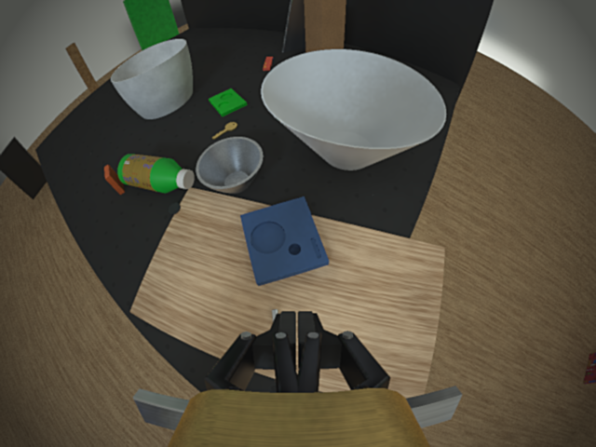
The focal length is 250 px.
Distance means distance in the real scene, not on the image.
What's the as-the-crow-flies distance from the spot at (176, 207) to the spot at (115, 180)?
15 cm.
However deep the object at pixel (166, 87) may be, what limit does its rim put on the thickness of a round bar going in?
19 cm.
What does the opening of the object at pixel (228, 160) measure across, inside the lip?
9 cm.
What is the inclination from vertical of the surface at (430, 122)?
31°.
